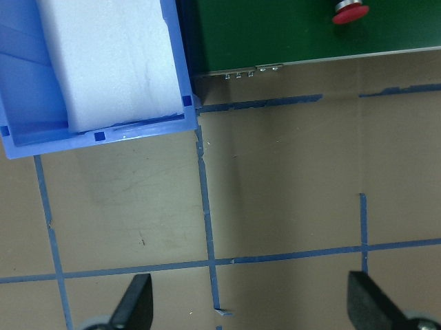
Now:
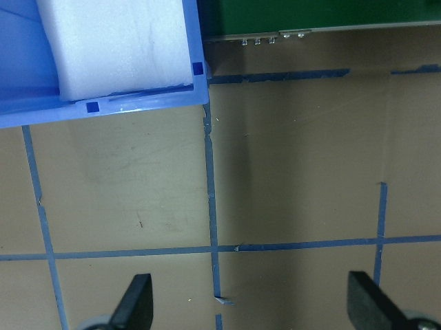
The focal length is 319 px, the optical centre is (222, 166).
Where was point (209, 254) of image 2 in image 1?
[207, 267]
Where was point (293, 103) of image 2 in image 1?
[275, 126]
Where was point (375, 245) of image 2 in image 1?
[360, 253]
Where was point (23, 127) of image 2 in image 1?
[34, 157]
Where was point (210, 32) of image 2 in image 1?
[198, 69]
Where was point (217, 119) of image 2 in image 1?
[208, 143]
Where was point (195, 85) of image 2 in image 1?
[185, 114]
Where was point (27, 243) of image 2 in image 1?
[37, 264]
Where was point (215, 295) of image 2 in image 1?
[215, 308]
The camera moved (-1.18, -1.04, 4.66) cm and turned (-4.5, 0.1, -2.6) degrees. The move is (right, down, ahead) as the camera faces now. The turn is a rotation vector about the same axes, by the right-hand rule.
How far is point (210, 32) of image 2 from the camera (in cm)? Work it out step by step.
In image 1: (198, 69)
Lens distortion: small
With the camera's turn undone = (198, 69) rotated by (4.5, -0.1, 2.6) degrees = (202, 40)
Shift in x = 202 − 210 = -8 px, too small to triangulate
Depth ≈ 32.0 cm
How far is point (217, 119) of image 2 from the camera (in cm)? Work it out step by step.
In image 1: (208, 143)
Lens distortion: small
With the camera's turn undone = (208, 143) rotated by (4.5, -0.1, 2.6) degrees = (209, 117)
Shift in x = 209 − 217 = -8 px, too small to triangulate
Depth ≈ 41.8 cm
